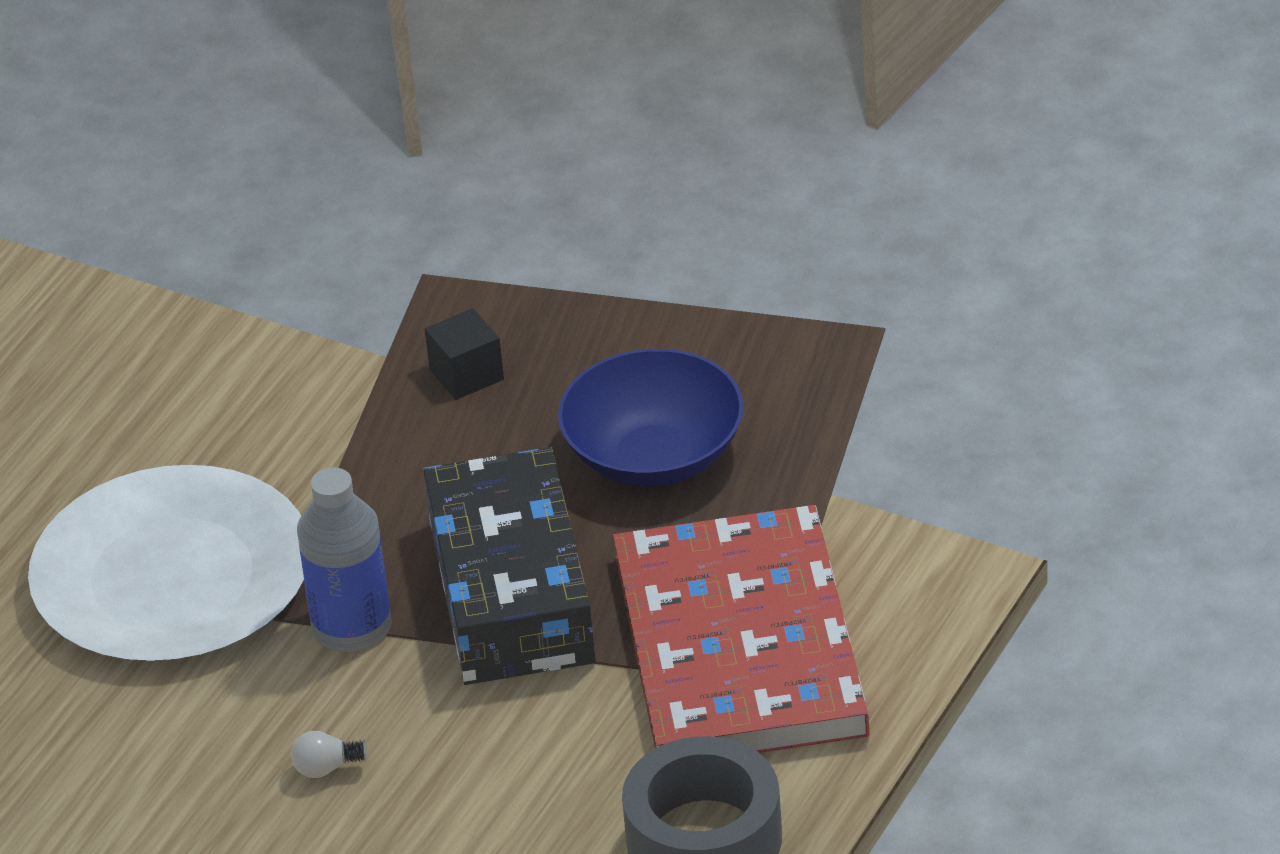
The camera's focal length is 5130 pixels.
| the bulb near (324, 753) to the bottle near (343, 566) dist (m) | 0.15 |
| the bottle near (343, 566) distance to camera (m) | 3.79 |
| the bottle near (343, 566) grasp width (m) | 0.06 |
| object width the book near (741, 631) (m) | 0.16 |
